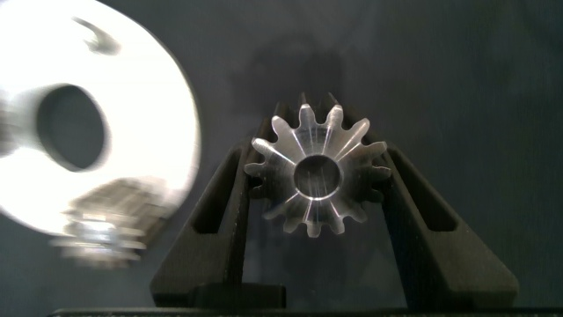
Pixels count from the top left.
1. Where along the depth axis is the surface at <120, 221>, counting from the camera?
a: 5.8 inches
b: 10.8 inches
a
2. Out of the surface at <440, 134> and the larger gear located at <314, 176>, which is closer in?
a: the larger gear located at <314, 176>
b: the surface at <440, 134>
a
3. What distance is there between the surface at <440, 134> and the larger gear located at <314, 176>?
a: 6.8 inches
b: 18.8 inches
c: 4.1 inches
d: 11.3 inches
c
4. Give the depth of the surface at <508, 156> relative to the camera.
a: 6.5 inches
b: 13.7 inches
a
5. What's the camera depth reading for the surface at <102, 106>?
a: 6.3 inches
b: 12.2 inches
a
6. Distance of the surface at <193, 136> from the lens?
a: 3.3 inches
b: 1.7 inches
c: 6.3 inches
c
